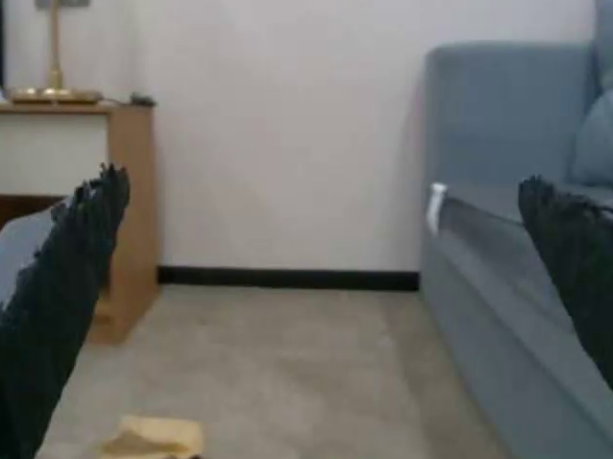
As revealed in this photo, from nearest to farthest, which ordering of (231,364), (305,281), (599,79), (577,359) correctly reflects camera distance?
1. (577,359)
2. (231,364)
3. (599,79)
4. (305,281)

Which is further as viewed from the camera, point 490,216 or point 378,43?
point 378,43

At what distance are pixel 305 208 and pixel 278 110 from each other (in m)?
0.244

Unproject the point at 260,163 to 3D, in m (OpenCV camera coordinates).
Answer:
(-0.145, -0.156, 1.453)

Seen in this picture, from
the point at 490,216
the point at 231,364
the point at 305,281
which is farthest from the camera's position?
the point at 305,281

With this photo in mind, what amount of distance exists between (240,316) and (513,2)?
1.059m

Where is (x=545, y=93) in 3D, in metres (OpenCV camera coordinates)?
(0.639, -0.276, 1.269)

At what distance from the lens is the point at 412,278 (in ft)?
4.928

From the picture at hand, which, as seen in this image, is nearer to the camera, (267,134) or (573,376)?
(573,376)

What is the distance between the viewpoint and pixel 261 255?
4.870 ft

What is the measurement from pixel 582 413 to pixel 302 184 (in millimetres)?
1000

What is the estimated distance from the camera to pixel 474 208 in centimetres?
89.8

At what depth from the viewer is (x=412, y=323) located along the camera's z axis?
129.6cm

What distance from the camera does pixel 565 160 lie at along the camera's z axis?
50.04 inches

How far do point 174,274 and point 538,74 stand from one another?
114.9cm

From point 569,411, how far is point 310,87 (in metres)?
1.022

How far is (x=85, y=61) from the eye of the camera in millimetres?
1412

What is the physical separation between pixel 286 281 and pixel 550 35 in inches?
38.36

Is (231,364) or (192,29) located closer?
(231,364)

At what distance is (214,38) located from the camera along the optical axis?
140.7 centimetres

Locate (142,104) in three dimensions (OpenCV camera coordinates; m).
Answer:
(-0.467, -0.268, 1.291)

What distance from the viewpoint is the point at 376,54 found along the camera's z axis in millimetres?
1411

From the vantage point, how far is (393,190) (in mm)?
1465
